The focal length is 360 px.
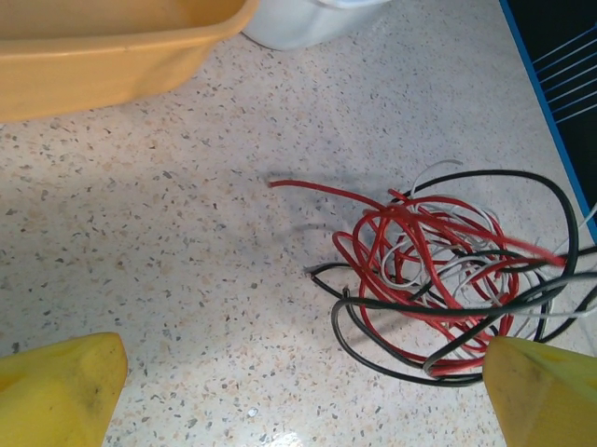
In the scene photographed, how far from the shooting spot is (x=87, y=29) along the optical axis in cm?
18.0

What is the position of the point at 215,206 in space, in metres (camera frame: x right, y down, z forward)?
(-0.045, -0.009, 0.198)

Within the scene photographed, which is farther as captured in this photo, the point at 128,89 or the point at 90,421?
the point at 128,89

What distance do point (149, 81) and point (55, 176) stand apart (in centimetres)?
5.9

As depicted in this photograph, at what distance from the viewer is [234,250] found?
197 millimetres

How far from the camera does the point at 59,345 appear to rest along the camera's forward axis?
85mm

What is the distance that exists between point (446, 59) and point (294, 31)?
255mm

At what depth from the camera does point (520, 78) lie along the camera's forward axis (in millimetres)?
529

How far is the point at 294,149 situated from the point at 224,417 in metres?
0.161

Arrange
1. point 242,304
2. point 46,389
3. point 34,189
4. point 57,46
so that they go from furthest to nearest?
1. point 242,304
2. point 34,189
3. point 57,46
4. point 46,389

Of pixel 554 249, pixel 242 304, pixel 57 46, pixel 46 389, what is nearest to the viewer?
pixel 46 389

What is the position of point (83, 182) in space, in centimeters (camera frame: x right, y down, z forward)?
(-9.8, -1.9, 16.4)

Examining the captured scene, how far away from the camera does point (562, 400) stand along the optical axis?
0.067 meters

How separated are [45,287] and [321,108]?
204mm

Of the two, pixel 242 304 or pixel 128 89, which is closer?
pixel 128 89

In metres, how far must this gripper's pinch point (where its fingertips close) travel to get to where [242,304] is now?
0.102

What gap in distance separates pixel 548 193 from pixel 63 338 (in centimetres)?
53.8

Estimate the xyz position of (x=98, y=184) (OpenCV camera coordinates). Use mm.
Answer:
(-93, -18, 167)

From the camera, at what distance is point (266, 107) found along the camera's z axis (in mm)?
238

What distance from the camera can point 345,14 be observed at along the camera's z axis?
0.736ft

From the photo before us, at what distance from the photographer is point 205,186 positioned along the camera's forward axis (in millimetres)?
198

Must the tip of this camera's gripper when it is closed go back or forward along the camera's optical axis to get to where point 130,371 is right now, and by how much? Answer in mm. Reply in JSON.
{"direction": "forward", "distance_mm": 61}

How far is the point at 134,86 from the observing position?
0.523 ft

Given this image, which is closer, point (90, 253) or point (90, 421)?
point (90, 421)

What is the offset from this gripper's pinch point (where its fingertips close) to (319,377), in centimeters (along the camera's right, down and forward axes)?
(1.1, 5.3, 11.1)

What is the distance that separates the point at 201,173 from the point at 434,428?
22.3 cm

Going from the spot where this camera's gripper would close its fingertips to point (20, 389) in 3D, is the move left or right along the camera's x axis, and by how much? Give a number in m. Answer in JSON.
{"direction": "left", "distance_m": 0.052}
